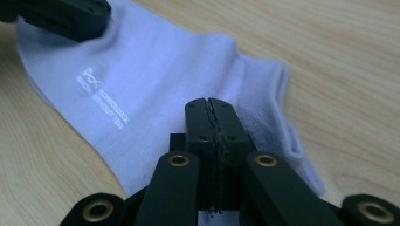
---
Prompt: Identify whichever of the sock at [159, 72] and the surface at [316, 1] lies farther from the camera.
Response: the surface at [316, 1]

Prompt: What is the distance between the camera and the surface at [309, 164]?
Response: roughly 10.5 cm

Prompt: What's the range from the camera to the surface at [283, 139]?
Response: roughly 8.9 cm

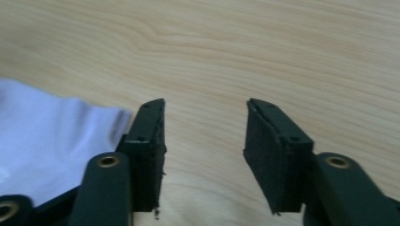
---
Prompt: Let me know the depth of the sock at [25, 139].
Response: roughly 16.8 cm

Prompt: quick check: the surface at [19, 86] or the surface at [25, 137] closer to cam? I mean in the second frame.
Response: the surface at [25, 137]

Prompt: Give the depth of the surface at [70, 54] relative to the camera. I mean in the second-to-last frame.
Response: roughly 14.8 cm

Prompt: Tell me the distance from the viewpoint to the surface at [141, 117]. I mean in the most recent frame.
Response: roughly 8.6 cm

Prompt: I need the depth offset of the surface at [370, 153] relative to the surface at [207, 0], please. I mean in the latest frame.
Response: roughly -10.6 cm

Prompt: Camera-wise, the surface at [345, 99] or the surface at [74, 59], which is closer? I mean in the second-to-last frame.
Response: the surface at [345, 99]

